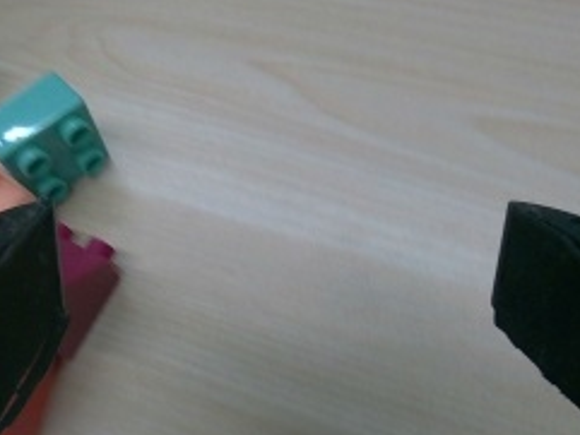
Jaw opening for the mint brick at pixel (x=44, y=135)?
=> For the mint brick at pixel (x=44, y=135), the width is 1.2 inches.
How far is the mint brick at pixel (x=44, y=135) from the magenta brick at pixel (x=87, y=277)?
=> The straight-line distance between the mint brick at pixel (x=44, y=135) and the magenta brick at pixel (x=87, y=277) is 1.9 inches.
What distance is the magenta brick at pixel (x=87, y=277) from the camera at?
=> The magenta brick at pixel (x=87, y=277) sits 5.8 inches from the camera.
